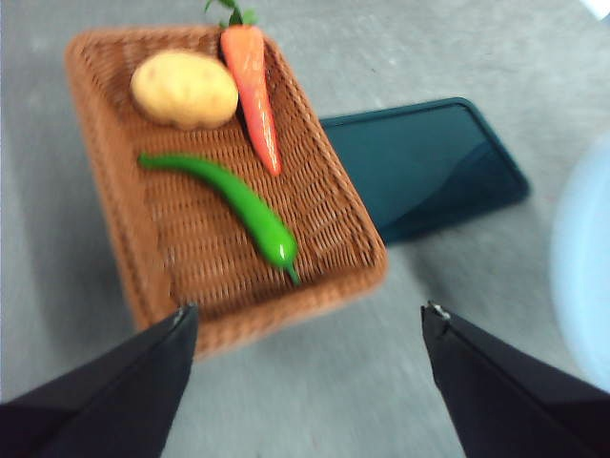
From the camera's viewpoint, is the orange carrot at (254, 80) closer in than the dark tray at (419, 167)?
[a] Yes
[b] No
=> [a]
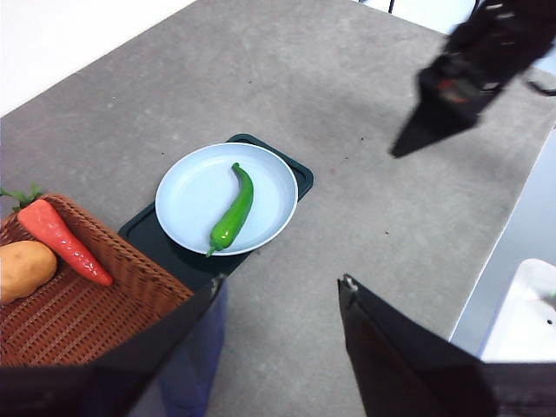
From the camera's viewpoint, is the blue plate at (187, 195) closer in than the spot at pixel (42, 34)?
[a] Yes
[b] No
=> [a]
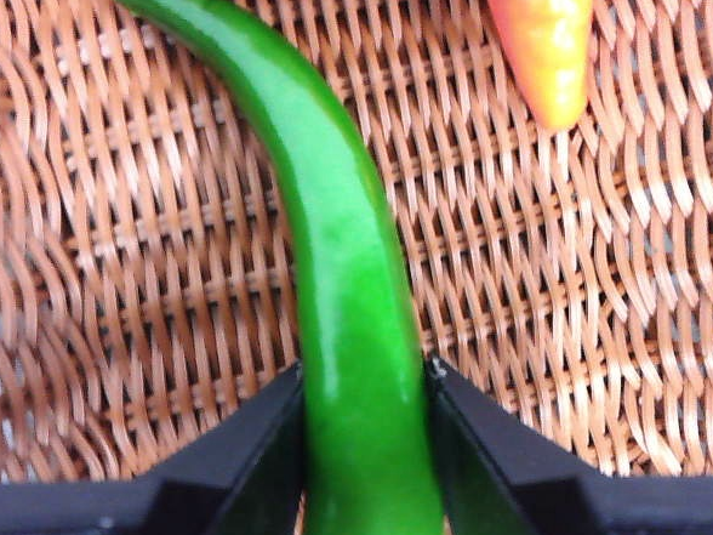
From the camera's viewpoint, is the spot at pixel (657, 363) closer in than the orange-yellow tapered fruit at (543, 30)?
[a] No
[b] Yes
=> [a]
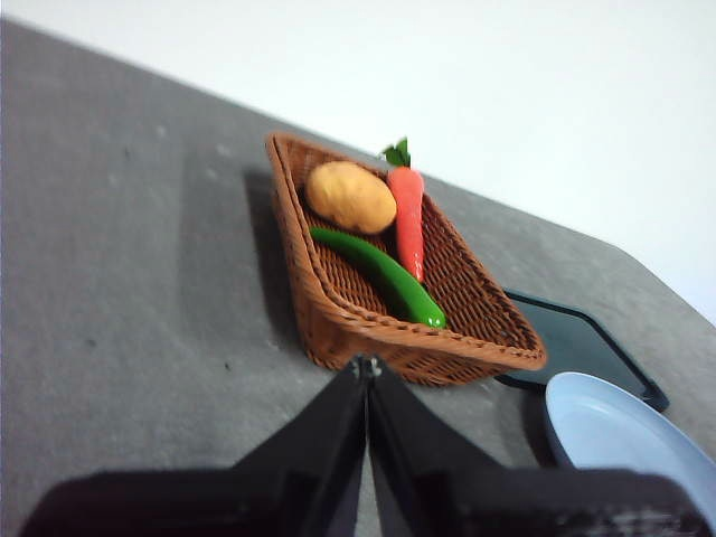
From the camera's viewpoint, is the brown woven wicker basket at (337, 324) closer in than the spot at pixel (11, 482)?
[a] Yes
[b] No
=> [b]
